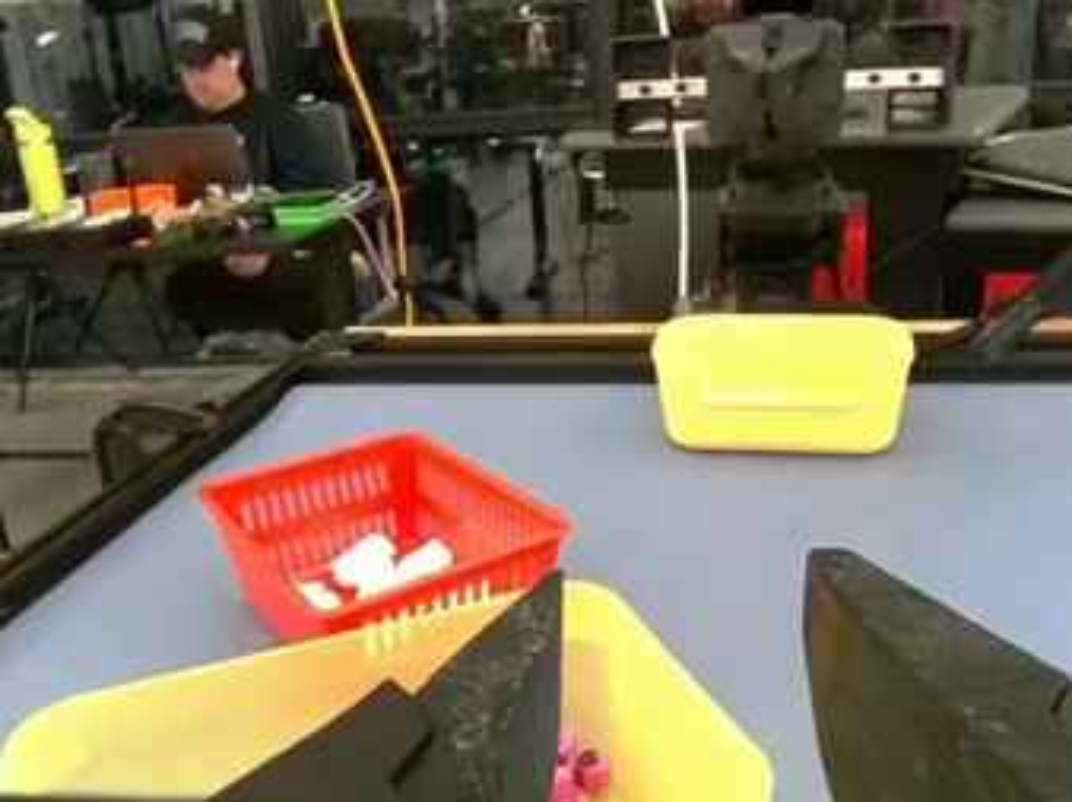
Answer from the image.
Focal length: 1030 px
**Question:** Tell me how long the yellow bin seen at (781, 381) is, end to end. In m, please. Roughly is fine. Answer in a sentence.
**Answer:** The physical length of the yellow bin seen at (781, 381) comes to roughly 0.14m.

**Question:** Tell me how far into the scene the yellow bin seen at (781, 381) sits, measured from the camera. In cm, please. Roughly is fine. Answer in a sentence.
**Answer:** The camera is separated from the yellow bin seen at (781, 381) by 65cm.

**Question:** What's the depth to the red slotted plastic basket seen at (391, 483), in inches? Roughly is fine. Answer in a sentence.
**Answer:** The camera sees the red slotted plastic basket seen at (391, 483) at a depth of 21in.

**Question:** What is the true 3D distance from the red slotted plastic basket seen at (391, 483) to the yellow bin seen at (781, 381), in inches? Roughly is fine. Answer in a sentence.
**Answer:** The Euclidean distance from the red slotted plastic basket seen at (391, 483) to the yellow bin seen at (781, 381) measures 10in.

